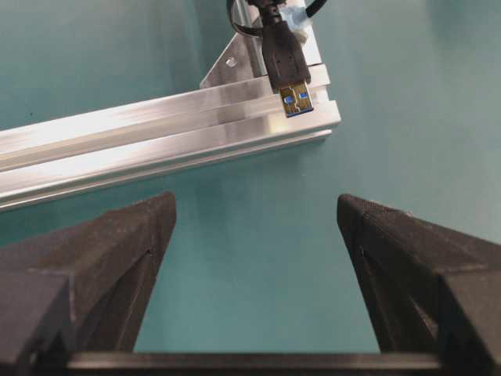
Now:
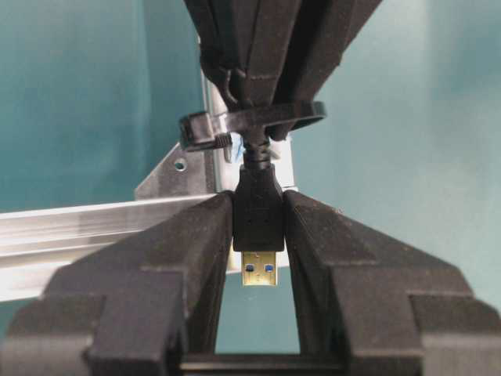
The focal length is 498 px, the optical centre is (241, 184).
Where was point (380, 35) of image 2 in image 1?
out of view
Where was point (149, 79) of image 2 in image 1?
[198, 16]
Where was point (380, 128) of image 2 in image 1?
[387, 29]
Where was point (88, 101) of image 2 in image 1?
[155, 37]
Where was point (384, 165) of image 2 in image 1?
[396, 57]
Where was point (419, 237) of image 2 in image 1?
[436, 111]
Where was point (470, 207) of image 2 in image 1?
[476, 82]
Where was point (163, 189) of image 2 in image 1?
[221, 81]
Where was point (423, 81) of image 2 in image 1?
out of view
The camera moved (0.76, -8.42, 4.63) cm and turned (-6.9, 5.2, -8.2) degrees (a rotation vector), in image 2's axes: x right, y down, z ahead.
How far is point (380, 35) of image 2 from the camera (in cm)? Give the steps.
Match in image 1: out of view, so can't triangulate
Estimated depth ≈ 23.3 cm
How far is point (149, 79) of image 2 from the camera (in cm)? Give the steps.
Match in image 1: (198, 16)
Lens distortion: small
With the camera's turn undone = (198, 16) rotated by (6.9, -5.2, 8.2) degrees = (179, -64)
Shift in y = -64 - 79 = -143 px
Pixels from centre = -64 - 184 = -248 px
Depth = (focal length · move down - pixels from centre · move ahead) / shift = (498 · (-8.42) - (-248) · 4.63) / (-143) = (-4193.16 - (-1148.24)) / (-143) = -3044.92 / (-143) = 21.3 cm
